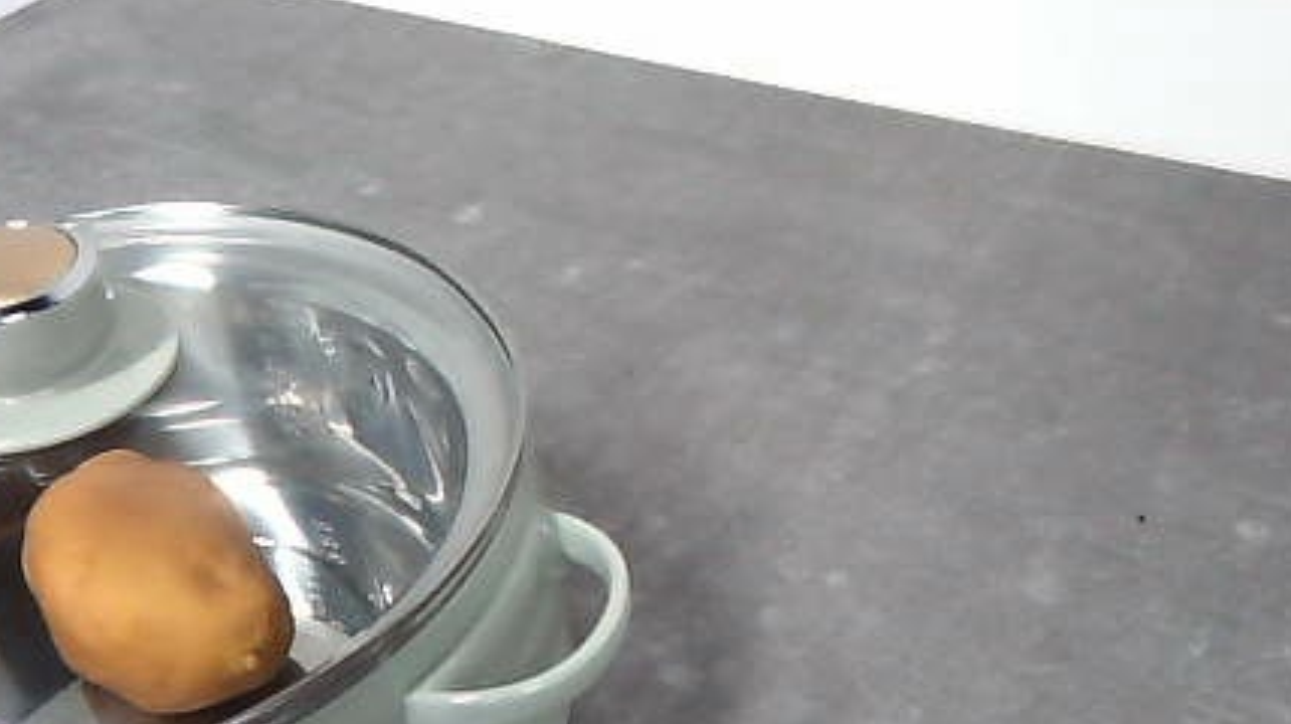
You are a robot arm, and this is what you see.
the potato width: 58 mm
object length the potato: 83 mm
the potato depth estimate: 372 mm
